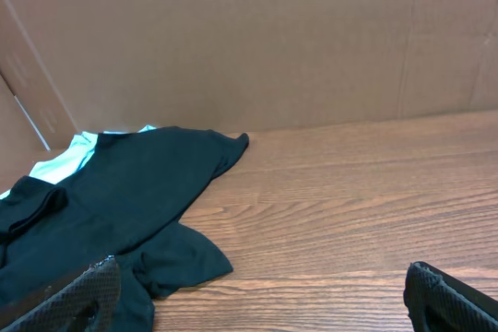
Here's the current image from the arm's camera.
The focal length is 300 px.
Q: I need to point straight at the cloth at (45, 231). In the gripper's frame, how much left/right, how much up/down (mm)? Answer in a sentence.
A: Move the gripper 256 millimetres left and 148 millimetres down.
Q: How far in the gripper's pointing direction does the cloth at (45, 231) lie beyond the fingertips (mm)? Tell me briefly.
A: 207 millimetres in the pointing direction.
